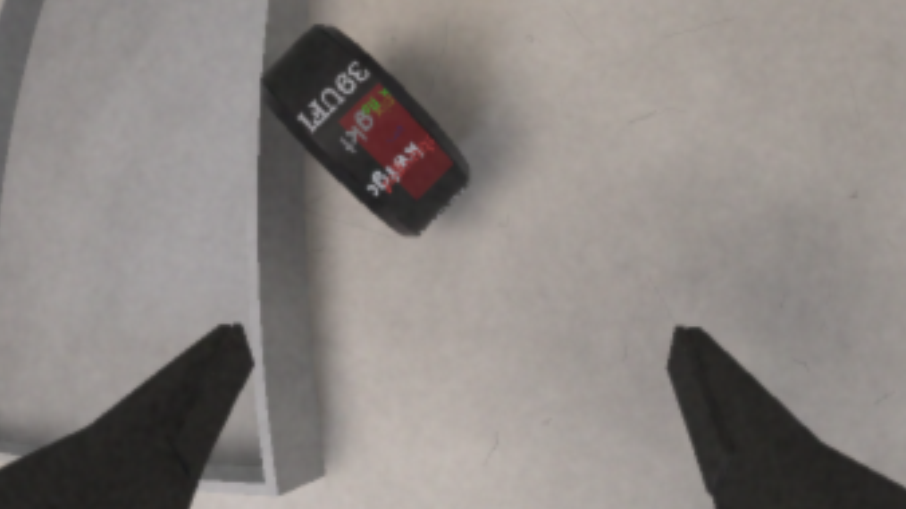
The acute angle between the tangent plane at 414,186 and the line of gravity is 25 degrees.
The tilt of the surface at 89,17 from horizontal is 0 degrees.
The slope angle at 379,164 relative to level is 45 degrees.
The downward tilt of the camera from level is 74 degrees.
